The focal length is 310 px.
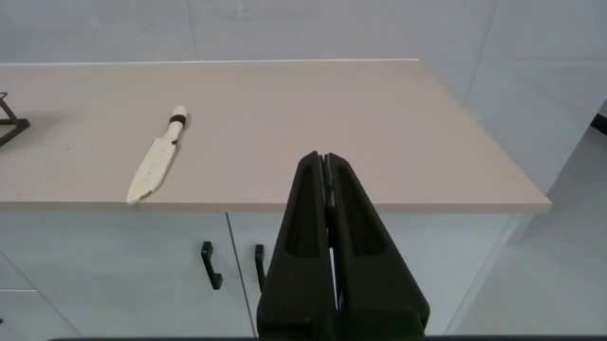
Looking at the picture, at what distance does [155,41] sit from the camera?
0.83m

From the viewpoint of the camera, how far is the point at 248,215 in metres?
0.45

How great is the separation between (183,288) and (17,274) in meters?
0.31

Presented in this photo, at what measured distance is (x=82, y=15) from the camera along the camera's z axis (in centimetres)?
80.5

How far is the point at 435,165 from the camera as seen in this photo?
44.1cm

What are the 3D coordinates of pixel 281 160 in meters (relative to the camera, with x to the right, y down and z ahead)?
(-0.029, -0.014, 0.448)

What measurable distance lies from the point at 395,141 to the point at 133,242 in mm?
448

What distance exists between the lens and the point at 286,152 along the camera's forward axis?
1.505ft

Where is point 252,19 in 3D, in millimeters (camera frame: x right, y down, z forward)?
(-125, -390, 795)

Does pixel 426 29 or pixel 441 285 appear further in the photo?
pixel 426 29

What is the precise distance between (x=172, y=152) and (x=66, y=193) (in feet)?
0.47

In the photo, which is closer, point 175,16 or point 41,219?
point 41,219

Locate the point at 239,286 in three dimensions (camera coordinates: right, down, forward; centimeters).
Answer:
(-11.7, 21.9, 58.3)

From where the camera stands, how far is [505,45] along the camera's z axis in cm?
83.0

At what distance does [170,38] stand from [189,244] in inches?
23.68

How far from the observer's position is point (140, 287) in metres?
0.60

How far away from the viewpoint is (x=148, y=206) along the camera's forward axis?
1.332 feet

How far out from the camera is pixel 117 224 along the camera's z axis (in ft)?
1.53

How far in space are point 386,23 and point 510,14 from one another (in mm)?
315

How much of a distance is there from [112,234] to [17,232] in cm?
15.8
